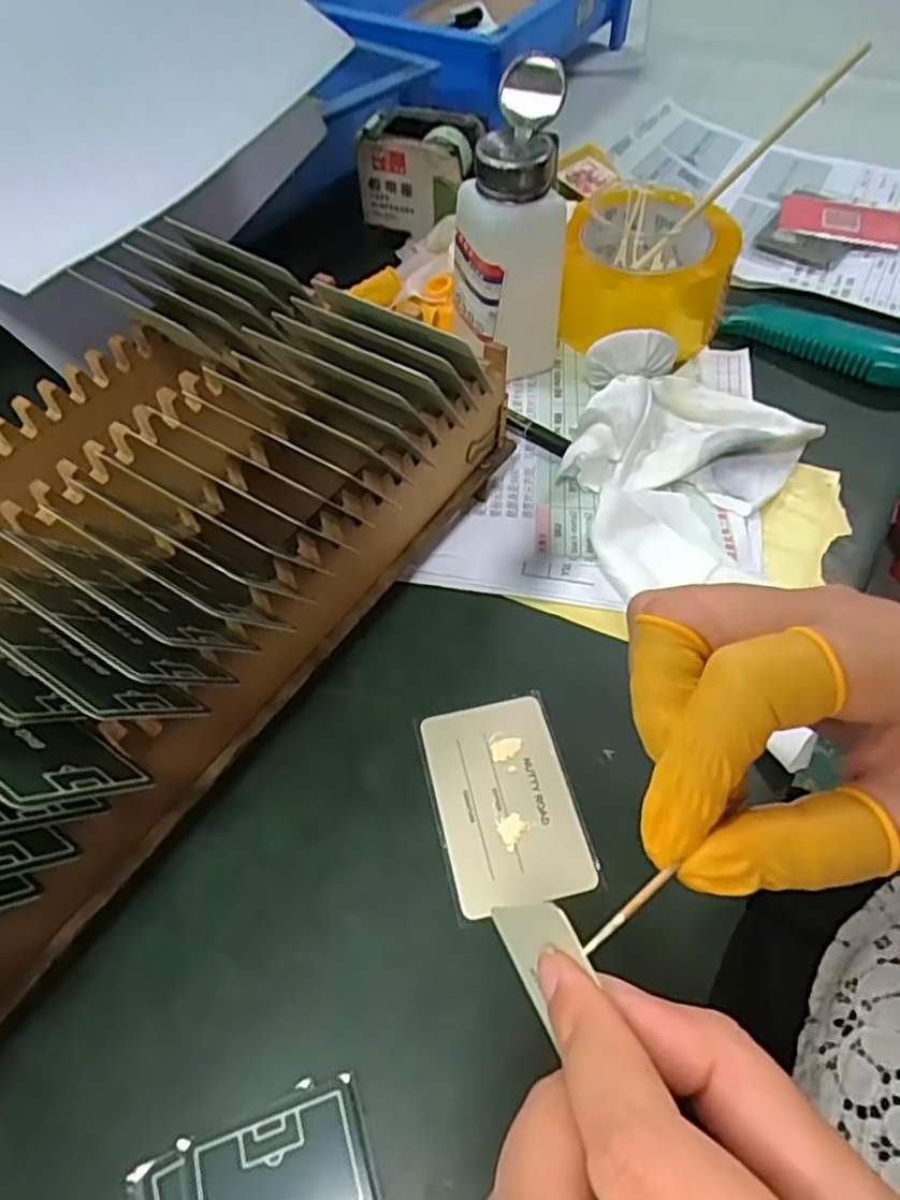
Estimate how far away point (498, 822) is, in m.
0.293
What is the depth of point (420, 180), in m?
0.464
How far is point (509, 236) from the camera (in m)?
0.367
